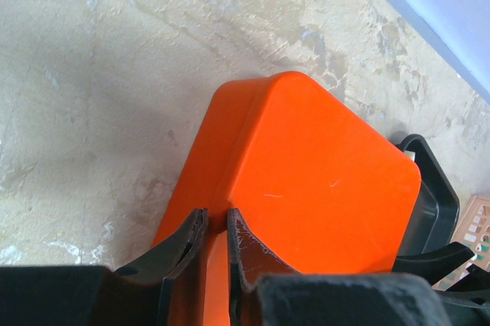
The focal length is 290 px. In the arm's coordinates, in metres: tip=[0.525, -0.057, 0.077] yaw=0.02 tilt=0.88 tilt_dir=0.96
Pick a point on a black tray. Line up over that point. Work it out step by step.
Black tray: pixel (436, 208)
Going straight down, the gripper lands at: (182, 197)
Offset right in the image ≈ 0.438 m
Offset up in the image ≈ -0.089 m
Image right, in the arm's axes = (cos(yaw), sin(yaw)) = (cos(0.02), sin(0.02)) = (1.000, 0.020)
Image up, in the arm's axes = (-sin(yaw), cos(yaw)) = (-0.020, 1.000)
Move = offset right · image right + offset up · image up = 0.438 · (1.000, 0.020) + (-0.089) · (-0.020, 1.000) = (0.440, -0.080) m
Goal = tip + move = (0.525, -0.057) + (0.440, -0.080) = (0.965, -0.137) m
Distance to move = √(0.440² + (-0.080)²) = 0.447 m
Lined up before the move (within 0.02 m)? 0.447 ≥ 0.02, so no
